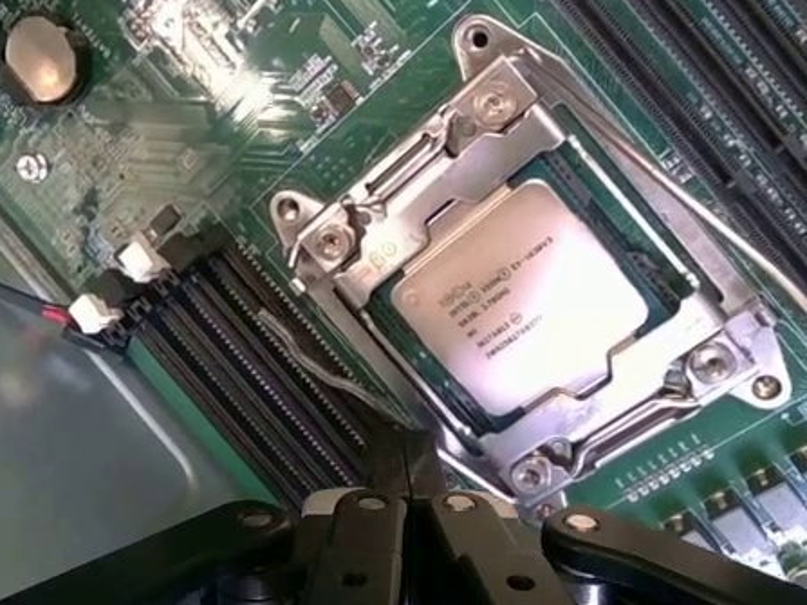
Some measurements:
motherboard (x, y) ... (217, 24)
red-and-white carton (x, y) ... not visible
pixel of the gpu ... gpu not found
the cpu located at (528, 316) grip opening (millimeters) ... 43
